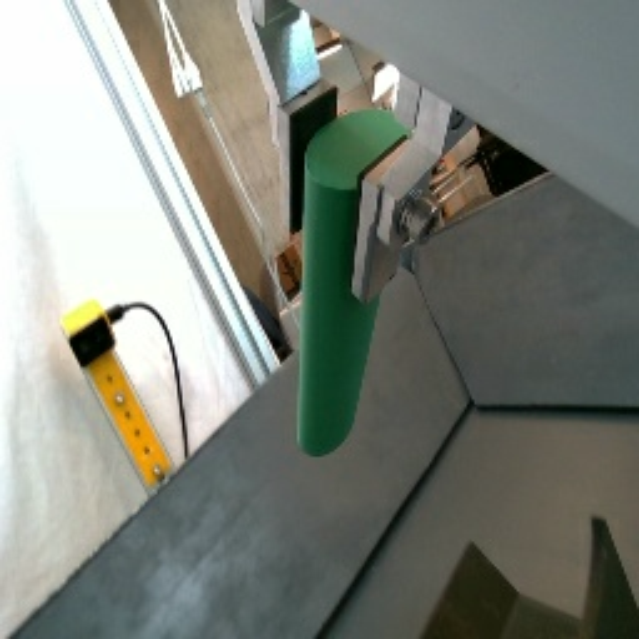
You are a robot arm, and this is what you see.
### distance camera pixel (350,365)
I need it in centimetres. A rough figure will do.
17 centimetres

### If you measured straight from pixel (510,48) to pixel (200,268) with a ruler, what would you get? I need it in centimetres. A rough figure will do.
54 centimetres

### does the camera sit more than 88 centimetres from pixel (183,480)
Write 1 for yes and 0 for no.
0

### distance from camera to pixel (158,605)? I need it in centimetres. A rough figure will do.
37 centimetres

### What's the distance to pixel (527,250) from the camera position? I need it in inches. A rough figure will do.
18 inches

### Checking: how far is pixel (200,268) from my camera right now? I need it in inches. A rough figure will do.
22 inches

